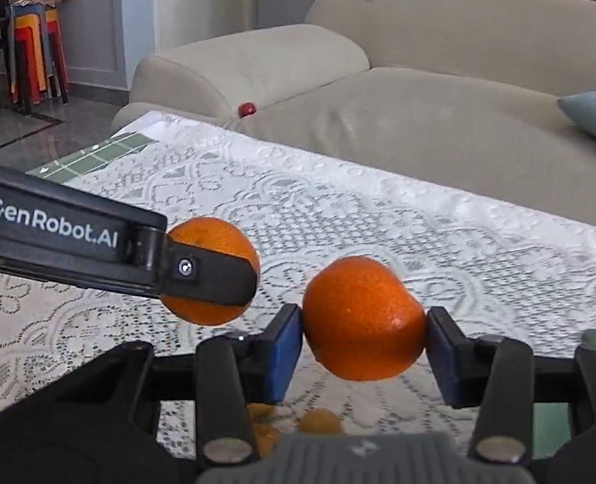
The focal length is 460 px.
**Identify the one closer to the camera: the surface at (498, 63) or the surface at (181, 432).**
The surface at (181, 432).

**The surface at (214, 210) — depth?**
0.502 metres.

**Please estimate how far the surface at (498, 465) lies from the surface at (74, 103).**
2.871 metres.

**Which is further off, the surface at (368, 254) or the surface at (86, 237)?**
The surface at (368, 254).

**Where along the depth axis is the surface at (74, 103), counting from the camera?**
2.444 metres.

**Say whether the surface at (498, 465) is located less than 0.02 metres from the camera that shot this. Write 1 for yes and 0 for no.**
0

